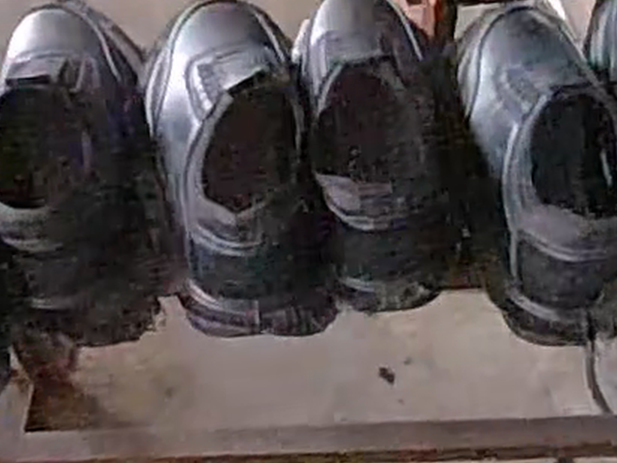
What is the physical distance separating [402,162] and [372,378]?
75.3 centimetres

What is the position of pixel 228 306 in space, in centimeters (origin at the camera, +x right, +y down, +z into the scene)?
(-4.8, 4.5, 60.9)

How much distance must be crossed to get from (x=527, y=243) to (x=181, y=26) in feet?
1.118

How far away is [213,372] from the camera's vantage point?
1.352m

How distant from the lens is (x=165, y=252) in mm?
669

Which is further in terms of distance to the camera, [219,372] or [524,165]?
[219,372]

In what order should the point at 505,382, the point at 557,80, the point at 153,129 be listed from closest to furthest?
the point at 557,80 → the point at 153,129 → the point at 505,382

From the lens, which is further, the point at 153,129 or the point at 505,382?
the point at 505,382

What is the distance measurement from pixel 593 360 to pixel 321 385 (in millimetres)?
365

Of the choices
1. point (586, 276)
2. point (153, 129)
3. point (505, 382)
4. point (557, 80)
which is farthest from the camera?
point (505, 382)

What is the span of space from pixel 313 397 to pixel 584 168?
31.40 inches

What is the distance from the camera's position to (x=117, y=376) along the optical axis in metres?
1.334

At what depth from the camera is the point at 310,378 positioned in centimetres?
134.1

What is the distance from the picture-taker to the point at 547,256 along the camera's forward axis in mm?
575

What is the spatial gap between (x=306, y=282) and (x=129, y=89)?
9.32 inches

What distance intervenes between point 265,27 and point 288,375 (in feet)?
2.229

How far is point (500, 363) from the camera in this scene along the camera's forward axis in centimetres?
129.4

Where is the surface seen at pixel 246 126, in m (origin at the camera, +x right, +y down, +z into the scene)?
(-0.039, -0.065, 0.614)

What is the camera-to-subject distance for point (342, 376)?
52.56 inches

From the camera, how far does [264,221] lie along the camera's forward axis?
604 mm

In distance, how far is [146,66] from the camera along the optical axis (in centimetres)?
77.3

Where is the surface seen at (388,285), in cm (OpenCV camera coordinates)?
(5.0, 3.3, 60.9)

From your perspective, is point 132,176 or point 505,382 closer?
point 132,176
